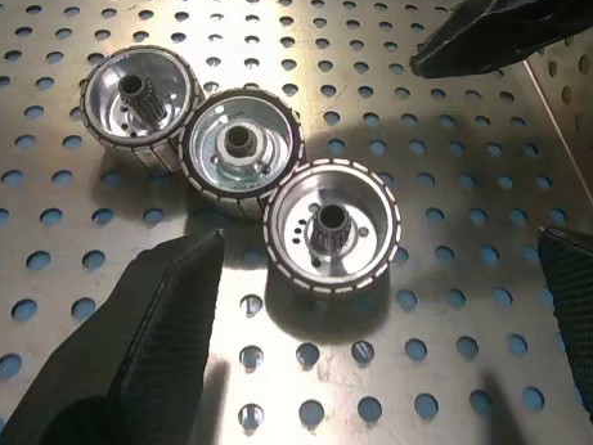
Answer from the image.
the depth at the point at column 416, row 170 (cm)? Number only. 17.9
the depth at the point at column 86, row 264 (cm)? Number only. 15.2
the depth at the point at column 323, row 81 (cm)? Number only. 20.0
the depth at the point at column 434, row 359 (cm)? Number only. 13.9
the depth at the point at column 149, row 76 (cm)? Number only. 17.0
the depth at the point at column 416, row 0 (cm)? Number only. 23.5
